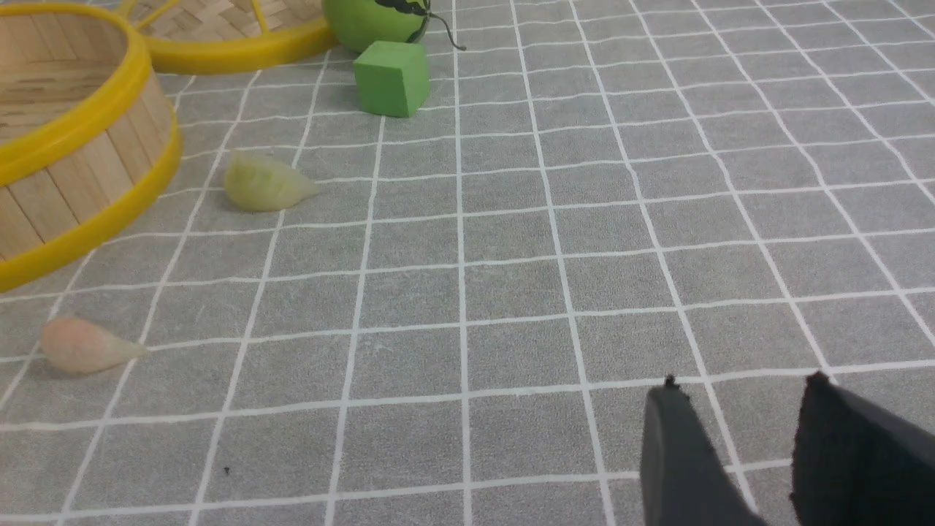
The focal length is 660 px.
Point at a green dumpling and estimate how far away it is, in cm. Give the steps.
Position in the image: (267, 183)
Edge pixels: (223, 176), (315, 194)
Span in pixels = sqrt((315 - 223)^2 + (194 - 176)^2) = 94 px
True span ≈ 4.9 cm
Distance from the camera = focal length * true span / span in pixels = 660 * 4.9 / 94 = 34.4 cm
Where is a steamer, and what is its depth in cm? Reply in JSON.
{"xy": [79, 172], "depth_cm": 33.2}
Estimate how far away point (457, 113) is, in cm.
42.4
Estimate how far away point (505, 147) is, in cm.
39.3
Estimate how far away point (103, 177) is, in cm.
34.3
